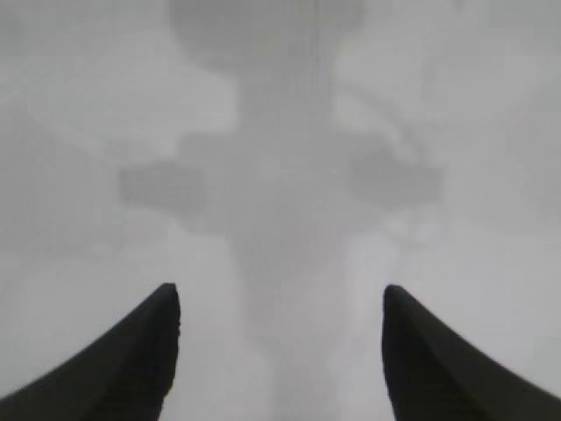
Find the distance between the spot at pixel <202, 335> and the spot at pixel <311, 257>. I need it in inches. Return JSON. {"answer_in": 3.5}
What depth does the camera see the spot at pixel <311, 257> at, in inches? Return JSON. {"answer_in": 10.7}
what depth is the spot at pixel <199, 98> at
I need it in inches. Return JSON. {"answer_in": 9.5}
What's the camera depth reading for the spot at pixel <105, 321>, in inches? Return JSON. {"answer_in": 11.2}
Range to the spot at pixel <202, 335>, in inches? Return JSON. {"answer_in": 11.4}
What's the depth of the spot at pixel <443, 274> in this frame, in inches? Return JSON. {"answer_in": 11.0}
I'd like the distance from the camera to the spot at pixel <77, 346>. I need it in inches. Return JSON. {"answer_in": 11.4}
